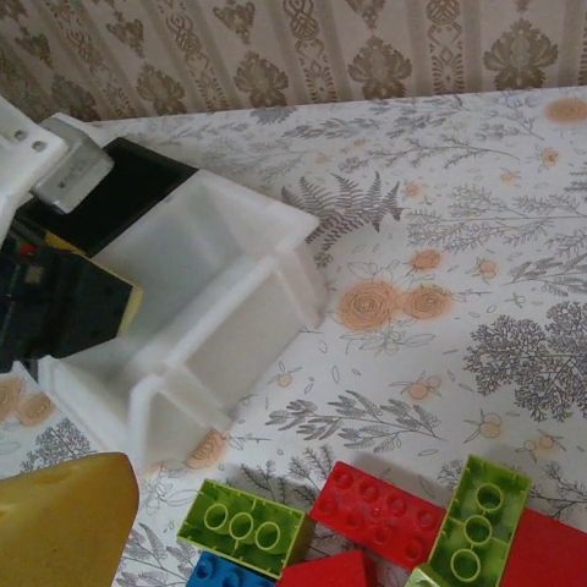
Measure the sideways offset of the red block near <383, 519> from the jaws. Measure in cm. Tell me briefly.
Estimate: 0.8 cm to the right.
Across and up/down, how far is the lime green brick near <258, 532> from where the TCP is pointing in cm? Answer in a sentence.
Adjust 5.4 cm to the left and 13.6 cm down.
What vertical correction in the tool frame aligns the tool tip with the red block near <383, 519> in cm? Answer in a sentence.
Jog 12.7 cm down.
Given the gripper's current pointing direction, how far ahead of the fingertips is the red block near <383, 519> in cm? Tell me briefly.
9.5 cm or so.
